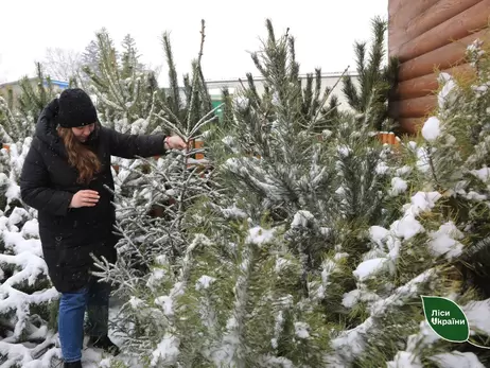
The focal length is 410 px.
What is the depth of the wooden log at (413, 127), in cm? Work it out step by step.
Edge pixels: (398, 121), (424, 121)
True size ≈ 30.8 cm
Size in pixels = 424 - 398 = 26 px
Depth = focal length * true size / size in pixels = 410 * 30.8 / 26 = 485.7 cm
